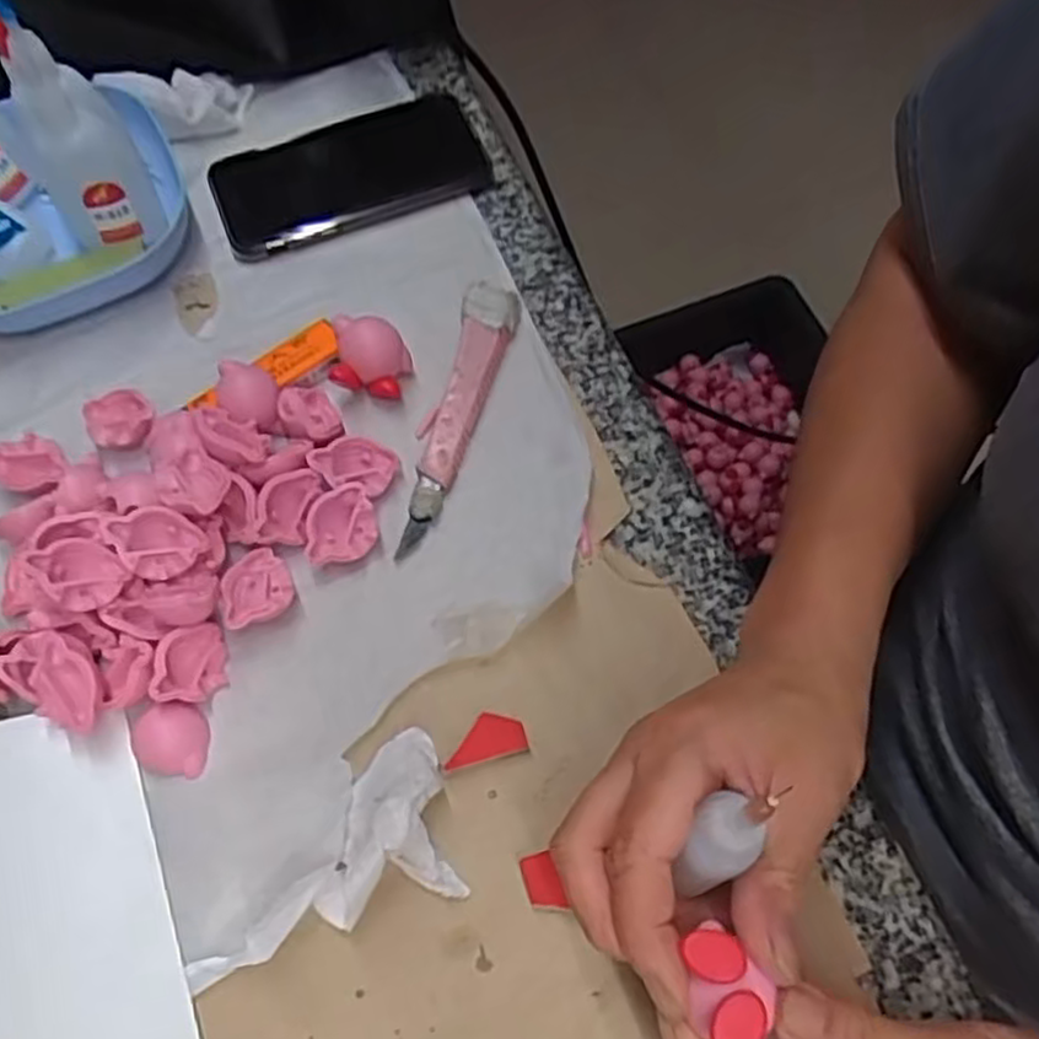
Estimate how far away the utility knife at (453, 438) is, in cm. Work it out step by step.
Edge pixels: (494, 285), (405, 559)
Real size across the line of sight ~ 13.0 cm
Size in pixels = sqrt((494 - 405)**2 + (559 - 285)**2) = 288 px
Focal length ~ 860 px
Distance from the camera = focal length * real size / size in pixels = 860 * 13.0 / 288 = 38.8 cm
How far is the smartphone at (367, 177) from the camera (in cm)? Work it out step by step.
Edge pixels: (218, 216), (477, 137)
Real size across the line of sight ~ 14.0 cm
Size in pixels = sqrt((477 - 218)**2 + (216 - 137)**2) = 271 px
Distance from the camera = focal length * real size / size in pixels = 860 * 14.0 / 271 = 44.4 cm
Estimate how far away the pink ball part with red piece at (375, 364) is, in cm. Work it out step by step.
Edge pixels: (373, 316), (373, 398)
Real size across the line of sight ~ 3.7 cm
Size in pixels = 398 - 316 = 82 px
Distance from the camera = focal length * real size / size in pixels = 860 * 3.7 / 82 = 38.8 cm
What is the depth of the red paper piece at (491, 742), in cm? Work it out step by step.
Edge pixels: (443, 765), (528, 743)
Real size across the line of sight ~ 3.4 cm
Size in pixels = sqrt((528 - 443)**2 + (765 - 743)**2) = 88 px
Distance from the camera = focal length * real size / size in pixels = 860 * 3.4 / 88 = 33.2 cm
